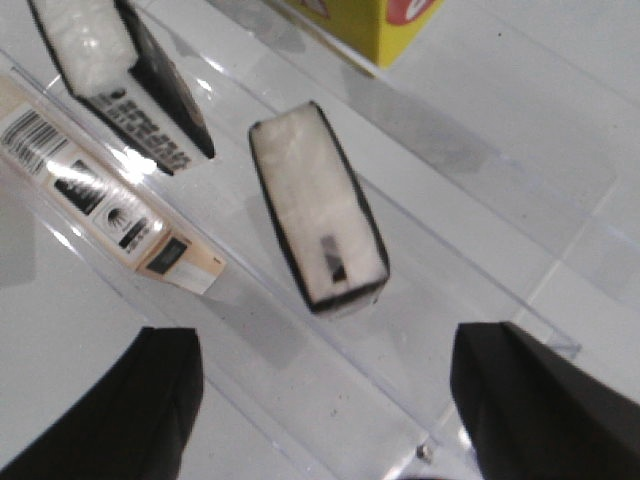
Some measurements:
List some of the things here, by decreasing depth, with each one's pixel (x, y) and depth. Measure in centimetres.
- clear plastic container: [470, 230]; 28.4 cm
- beige box with barcode: [126, 224]; 20.6 cm
- whiteboard eraser: [104, 54]; 15.4 cm
- whiteboard eraser: [330, 240]; 13.3 cm

